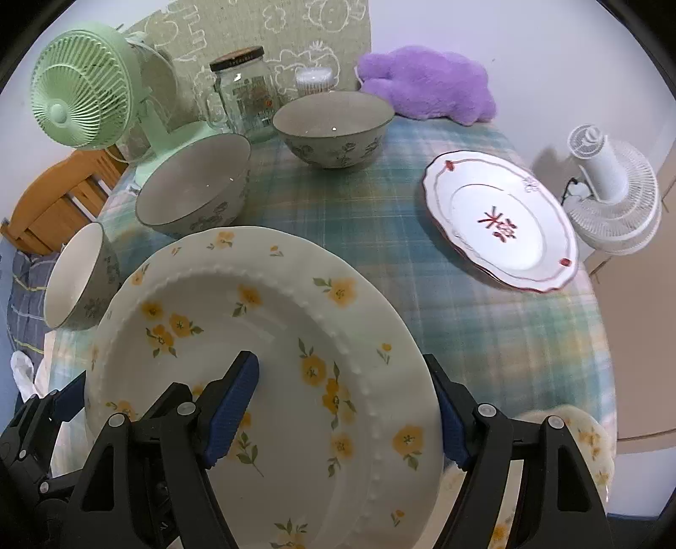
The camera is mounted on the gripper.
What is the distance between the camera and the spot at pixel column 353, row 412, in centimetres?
9.0 cm.
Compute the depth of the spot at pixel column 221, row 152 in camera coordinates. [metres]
0.224 m.
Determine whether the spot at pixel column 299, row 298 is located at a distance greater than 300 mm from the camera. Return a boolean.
False
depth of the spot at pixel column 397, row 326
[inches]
3.7 in.
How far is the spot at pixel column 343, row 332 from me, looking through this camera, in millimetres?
96 mm.
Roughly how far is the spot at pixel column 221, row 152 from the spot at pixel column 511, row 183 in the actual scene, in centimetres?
32.0 cm.
